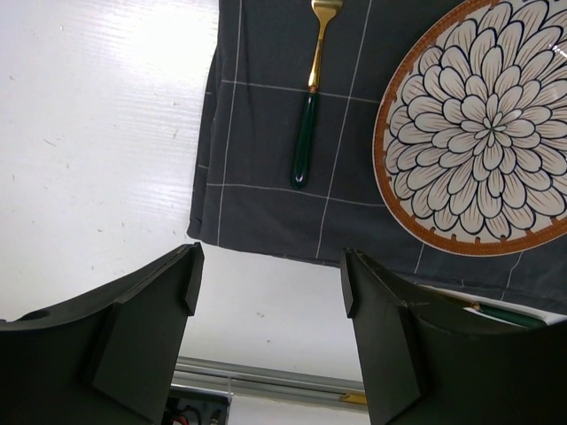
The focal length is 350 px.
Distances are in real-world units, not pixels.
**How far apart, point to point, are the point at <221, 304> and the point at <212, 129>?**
7.6 inches.

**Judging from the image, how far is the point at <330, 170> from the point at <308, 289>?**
5.3 inches.

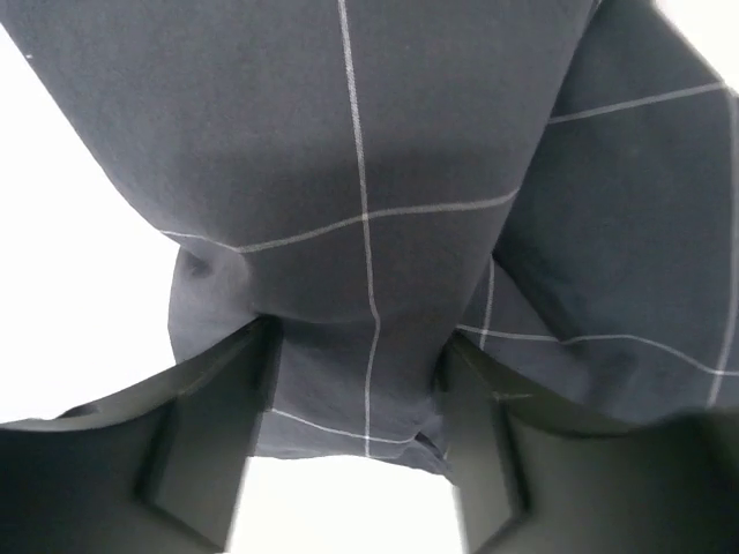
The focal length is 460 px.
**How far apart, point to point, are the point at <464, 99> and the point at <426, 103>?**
0.3 inches.

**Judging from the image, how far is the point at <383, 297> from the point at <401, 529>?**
7.0 inches.

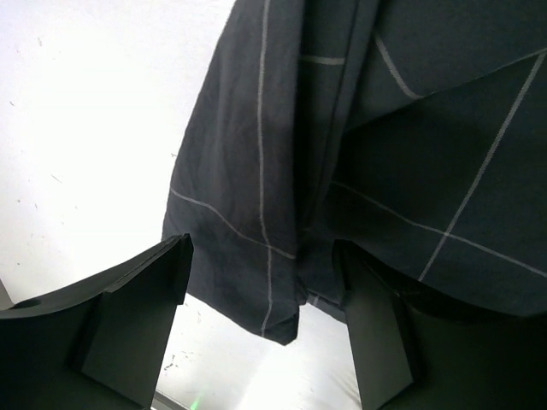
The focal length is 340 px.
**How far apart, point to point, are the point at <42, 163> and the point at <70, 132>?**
2.1 inches.

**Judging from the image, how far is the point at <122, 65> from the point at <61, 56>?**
1.8 inches.

